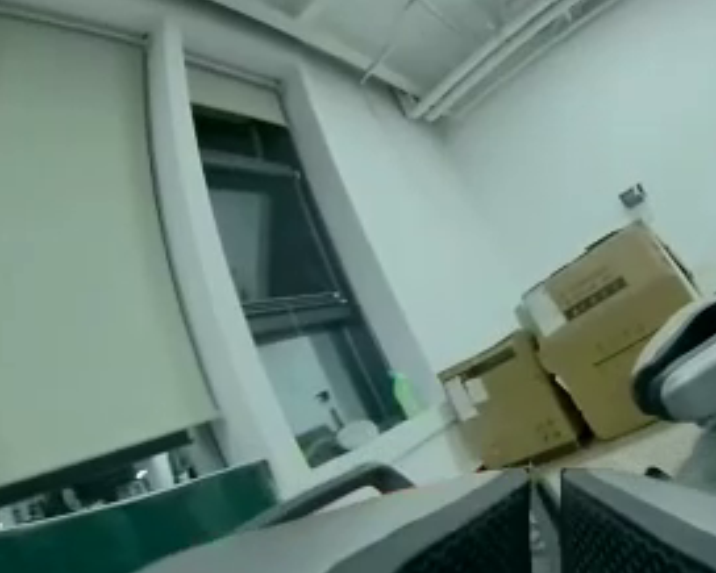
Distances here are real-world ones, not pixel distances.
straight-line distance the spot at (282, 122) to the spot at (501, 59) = 1.6 meters
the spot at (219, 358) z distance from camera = 1.3 meters
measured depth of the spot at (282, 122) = 2.3 meters
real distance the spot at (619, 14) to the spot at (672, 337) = 3.2 meters
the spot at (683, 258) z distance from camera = 2.0 meters
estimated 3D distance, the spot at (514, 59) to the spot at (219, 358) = 2.8 meters
